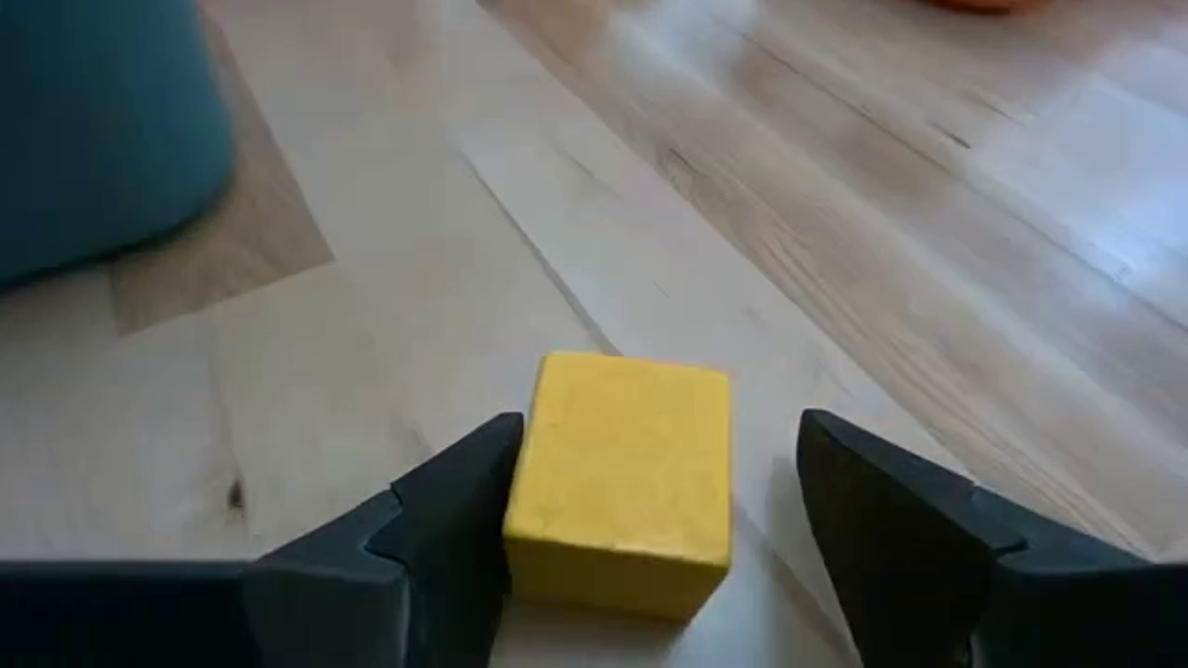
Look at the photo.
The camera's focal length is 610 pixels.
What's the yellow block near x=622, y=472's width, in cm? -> 3.0
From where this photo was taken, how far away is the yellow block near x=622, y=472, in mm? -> 85
